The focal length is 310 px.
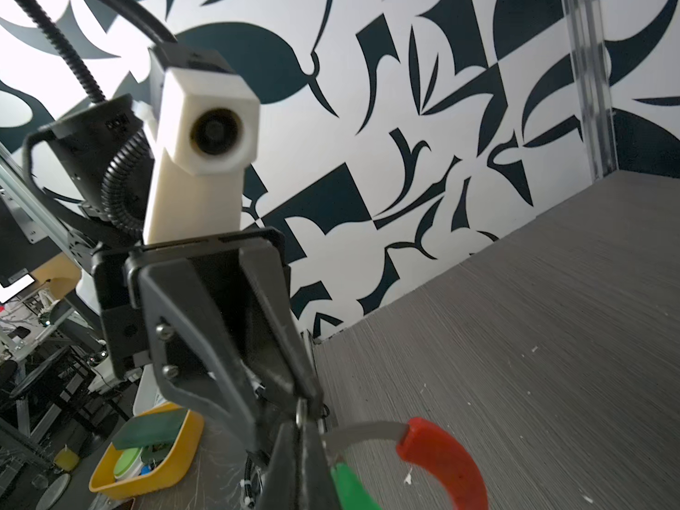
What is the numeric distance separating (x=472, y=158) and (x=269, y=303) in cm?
67.3

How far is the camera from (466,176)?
27.97 inches

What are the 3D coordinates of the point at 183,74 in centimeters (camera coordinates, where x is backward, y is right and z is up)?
(-10.5, -5.7, 6.1)

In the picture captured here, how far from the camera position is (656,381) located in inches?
15.55

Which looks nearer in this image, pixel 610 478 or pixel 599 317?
pixel 610 478

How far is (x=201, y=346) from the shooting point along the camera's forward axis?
0.363 feet

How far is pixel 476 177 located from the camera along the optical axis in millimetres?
717

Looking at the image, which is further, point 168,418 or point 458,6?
point 168,418

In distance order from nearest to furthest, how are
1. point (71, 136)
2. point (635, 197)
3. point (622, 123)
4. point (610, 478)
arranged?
point (71, 136), point (610, 478), point (635, 197), point (622, 123)

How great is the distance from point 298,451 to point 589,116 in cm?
85.3

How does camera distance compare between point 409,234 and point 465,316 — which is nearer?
point 465,316

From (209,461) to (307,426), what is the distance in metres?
0.63

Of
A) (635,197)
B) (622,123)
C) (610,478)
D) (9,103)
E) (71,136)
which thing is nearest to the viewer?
(71,136)

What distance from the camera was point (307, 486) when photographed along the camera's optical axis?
0.217 feet

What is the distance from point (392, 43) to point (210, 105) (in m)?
0.58

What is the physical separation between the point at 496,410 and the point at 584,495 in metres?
0.11

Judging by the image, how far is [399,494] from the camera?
1.326ft

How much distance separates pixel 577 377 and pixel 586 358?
0.03 metres

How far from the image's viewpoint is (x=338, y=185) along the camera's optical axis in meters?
0.66

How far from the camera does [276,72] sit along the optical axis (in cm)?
55.2

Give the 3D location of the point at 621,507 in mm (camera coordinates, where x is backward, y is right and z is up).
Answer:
(-327, 259, -220)

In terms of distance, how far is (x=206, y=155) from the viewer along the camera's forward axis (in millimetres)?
124

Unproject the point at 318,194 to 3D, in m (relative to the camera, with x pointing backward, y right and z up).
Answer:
(-0.653, -0.052, 0.118)
